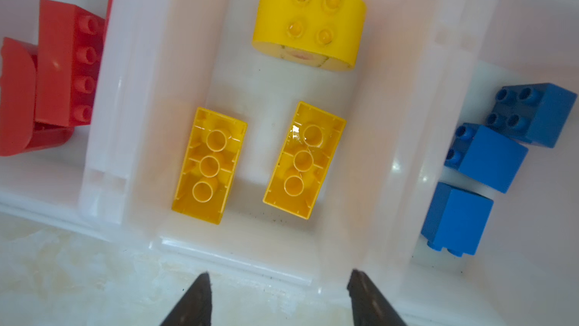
Straight-line distance, gripper fingertips to the yellow brick at 308,27? Use a full sentence. The separation between the fingertips and the yellow brick at 308,27 measures 11.5 centimetres.
In the end effector frame, what up/down move lines me up with the blue lego at 530,113? Use a full sentence. In the gripper's frame, the blue lego at 530,113 sits relative to its pointing line, up or down, at 3.2 centimetres up.
Fingertips: closer than 40 centimetres to the blue brick at 458,212? Yes.
How much lateral travel brings the tool tip in line with the blue lego at 530,113? Use a full sentence. Lining my fingers up with the blue lego at 530,113 takes a sideways move of 15.4 centimetres to the right.
Would a 4 centimetres advance of the TCP along its approach vector fall short of the blue lego at 530,113? Yes.
